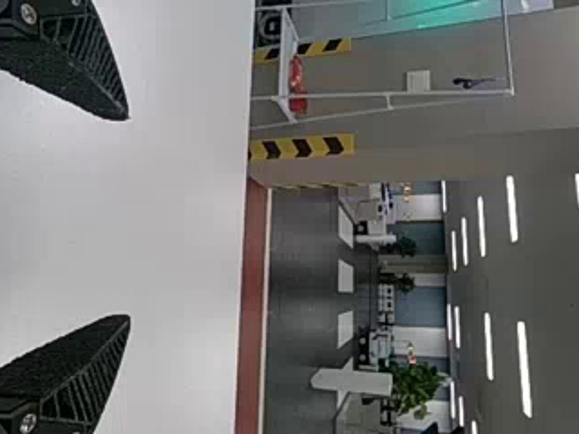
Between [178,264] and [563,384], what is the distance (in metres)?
5.23

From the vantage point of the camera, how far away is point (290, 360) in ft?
12.40

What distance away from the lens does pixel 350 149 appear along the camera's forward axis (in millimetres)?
2273

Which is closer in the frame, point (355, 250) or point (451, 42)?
point (451, 42)

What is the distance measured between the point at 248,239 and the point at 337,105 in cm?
112.6

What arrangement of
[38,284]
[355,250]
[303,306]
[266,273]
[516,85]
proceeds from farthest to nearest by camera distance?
[355,250]
[303,306]
[266,273]
[516,85]
[38,284]

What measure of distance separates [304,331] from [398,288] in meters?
10.30

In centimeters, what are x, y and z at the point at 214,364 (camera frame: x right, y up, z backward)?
(-10.3, -20.3, -53.8)

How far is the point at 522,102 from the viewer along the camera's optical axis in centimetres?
202.7

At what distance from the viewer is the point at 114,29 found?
14.24 inches

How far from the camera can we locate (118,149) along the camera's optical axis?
14.34 inches

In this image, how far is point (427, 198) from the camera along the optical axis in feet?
41.61

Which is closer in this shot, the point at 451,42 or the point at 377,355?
the point at 451,42

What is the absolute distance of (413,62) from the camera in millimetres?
2250

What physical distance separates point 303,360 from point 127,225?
417.7cm

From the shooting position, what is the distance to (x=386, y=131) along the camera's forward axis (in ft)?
7.28

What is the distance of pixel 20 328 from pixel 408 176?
2.68 metres

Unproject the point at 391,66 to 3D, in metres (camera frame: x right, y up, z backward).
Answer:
(0.594, 0.880, -2.284)

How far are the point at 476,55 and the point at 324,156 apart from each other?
3.251 feet

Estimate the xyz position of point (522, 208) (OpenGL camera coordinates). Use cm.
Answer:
(335.9, 11.8, -568.6)

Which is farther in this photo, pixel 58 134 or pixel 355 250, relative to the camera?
pixel 355 250

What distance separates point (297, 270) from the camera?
4.14m

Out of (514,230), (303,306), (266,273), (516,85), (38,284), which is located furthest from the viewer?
(514,230)
